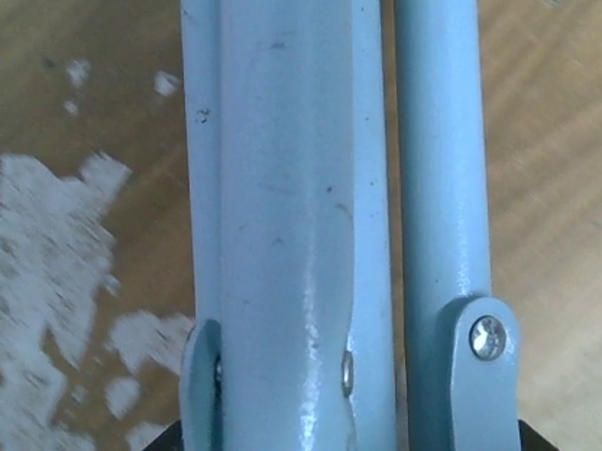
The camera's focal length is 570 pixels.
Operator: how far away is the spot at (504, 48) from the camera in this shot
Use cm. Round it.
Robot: 11 centimeters
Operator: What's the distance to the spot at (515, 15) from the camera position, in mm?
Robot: 113 millimeters
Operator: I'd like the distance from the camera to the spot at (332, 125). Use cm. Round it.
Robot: 6 centimeters
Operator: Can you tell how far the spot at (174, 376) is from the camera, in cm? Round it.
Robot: 11 centimeters
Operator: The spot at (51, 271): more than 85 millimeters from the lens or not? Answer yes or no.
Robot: Yes
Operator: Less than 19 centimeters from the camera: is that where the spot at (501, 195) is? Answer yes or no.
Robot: Yes
